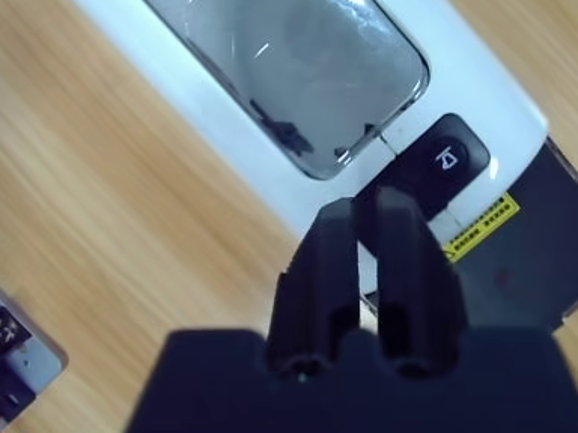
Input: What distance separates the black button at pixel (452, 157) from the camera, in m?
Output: 0.127m
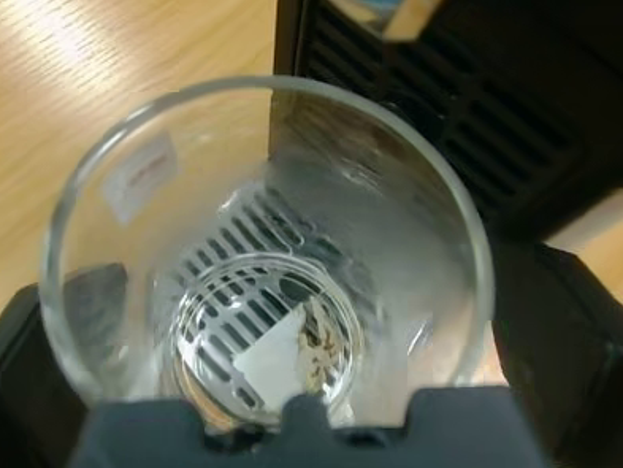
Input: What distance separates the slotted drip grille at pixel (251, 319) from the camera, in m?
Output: 0.144m
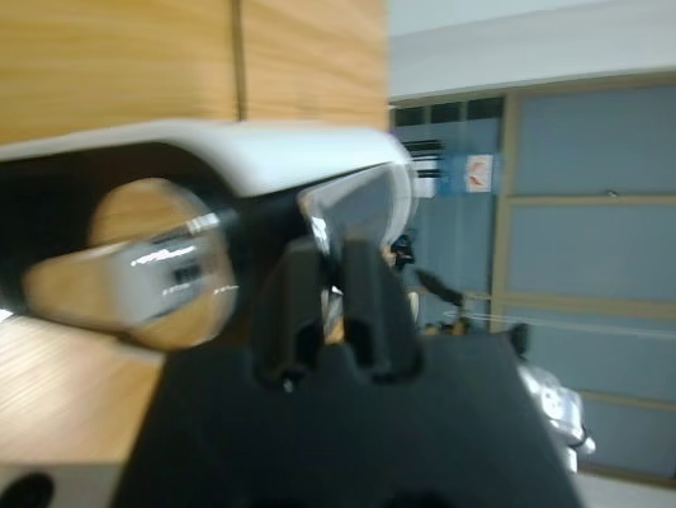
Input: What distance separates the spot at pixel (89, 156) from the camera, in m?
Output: 0.152m
